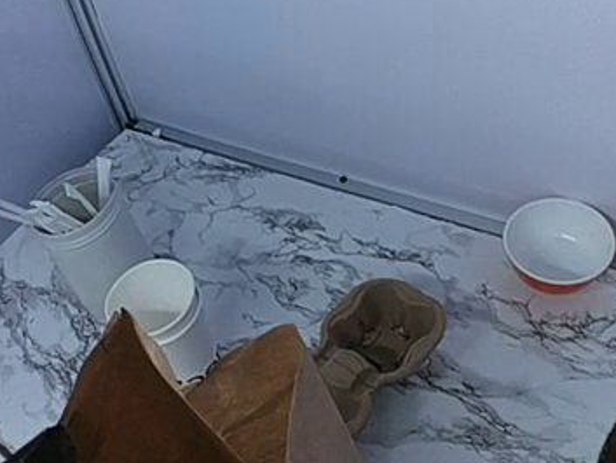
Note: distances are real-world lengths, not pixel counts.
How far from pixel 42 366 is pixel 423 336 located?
0.434 meters

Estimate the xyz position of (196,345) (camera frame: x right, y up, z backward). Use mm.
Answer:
(-103, -105, -545)

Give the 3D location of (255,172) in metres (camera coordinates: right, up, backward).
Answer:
(-0.072, 0.081, -0.826)

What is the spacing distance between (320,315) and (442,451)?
20.1 centimetres

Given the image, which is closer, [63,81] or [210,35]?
[210,35]

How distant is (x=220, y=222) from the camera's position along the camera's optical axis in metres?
0.769

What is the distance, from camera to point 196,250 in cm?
74.4

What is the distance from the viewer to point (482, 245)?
662 millimetres

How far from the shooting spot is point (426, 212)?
717mm

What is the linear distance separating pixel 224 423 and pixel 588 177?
0.466 metres

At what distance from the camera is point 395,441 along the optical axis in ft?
1.727

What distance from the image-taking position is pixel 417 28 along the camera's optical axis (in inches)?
22.64

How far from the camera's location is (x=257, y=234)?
745 millimetres

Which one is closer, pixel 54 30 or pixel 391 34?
pixel 391 34

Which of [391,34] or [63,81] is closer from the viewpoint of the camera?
[391,34]

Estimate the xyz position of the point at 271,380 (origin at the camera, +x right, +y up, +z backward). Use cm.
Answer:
(-1.7, -6.8, -27.2)

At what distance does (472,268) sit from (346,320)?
6.37 inches

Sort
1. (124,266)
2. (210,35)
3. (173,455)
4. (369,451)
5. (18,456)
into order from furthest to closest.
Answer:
(210,35), (124,266), (369,451), (173,455), (18,456)

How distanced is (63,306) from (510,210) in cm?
55.9

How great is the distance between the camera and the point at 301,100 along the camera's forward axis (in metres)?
0.748

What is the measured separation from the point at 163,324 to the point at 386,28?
0.372 metres

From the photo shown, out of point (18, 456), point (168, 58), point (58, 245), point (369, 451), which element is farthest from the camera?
point (168, 58)

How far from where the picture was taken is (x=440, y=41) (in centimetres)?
56.9
